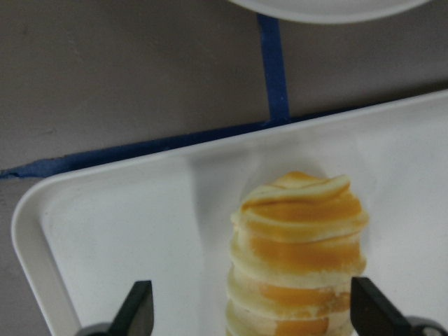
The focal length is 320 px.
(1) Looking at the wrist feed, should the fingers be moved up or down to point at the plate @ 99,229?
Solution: up
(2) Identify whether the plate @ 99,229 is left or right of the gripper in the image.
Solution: left
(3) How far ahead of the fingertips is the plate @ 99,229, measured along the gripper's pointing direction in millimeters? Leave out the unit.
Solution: 15
